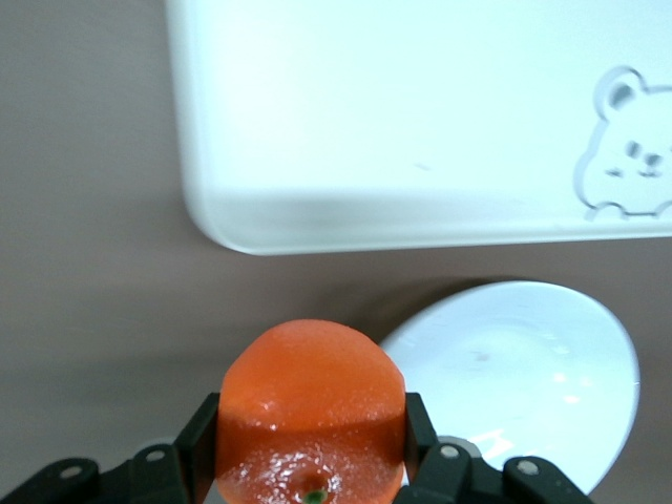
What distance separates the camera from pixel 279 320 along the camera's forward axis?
0.888 feet

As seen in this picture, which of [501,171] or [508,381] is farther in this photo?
[508,381]

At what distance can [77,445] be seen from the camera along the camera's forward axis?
0.268 metres

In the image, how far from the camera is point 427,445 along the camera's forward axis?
118mm

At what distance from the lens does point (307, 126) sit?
0.788 ft

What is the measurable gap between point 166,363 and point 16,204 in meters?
0.126

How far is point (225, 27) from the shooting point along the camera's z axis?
8.61 inches

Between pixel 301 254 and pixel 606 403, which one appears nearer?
pixel 301 254

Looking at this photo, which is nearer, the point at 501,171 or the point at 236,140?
the point at 236,140

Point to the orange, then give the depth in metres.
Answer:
[310,387], 0.127 metres

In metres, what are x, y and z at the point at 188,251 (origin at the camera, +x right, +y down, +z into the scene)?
(-0.092, -0.003, 0.248)

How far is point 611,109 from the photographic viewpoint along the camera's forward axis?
0.271 m

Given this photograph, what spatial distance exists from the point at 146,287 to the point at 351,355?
0.165 m

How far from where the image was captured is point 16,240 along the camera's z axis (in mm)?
229

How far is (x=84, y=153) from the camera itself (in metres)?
0.224

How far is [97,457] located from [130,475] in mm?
217

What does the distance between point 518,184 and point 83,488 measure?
27.4 cm

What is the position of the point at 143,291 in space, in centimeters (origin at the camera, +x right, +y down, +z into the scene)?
(-12.1, 2.1, 24.9)
